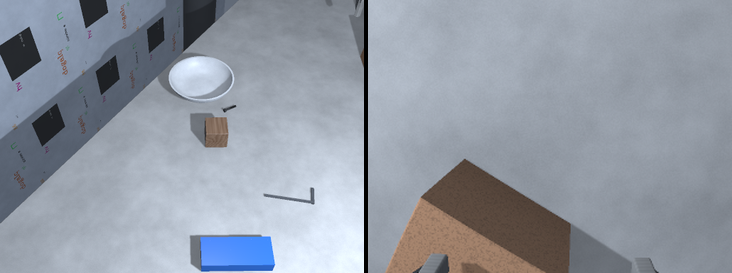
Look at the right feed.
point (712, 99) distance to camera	22 cm
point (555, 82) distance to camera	22 cm
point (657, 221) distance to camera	23 cm
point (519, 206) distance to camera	21 cm
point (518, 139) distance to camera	23 cm
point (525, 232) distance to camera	19 cm
